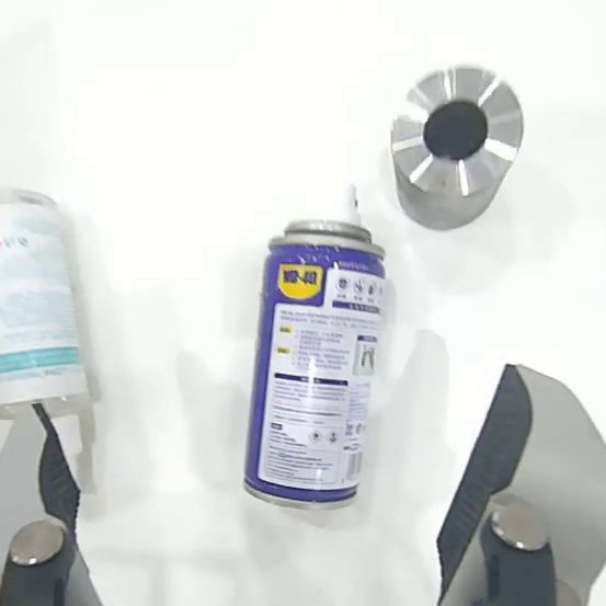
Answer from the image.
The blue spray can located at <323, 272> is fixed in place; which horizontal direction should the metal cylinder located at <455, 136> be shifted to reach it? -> Left.
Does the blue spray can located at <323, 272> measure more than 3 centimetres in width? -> Yes.
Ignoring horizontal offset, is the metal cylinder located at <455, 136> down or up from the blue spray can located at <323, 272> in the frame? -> Up.
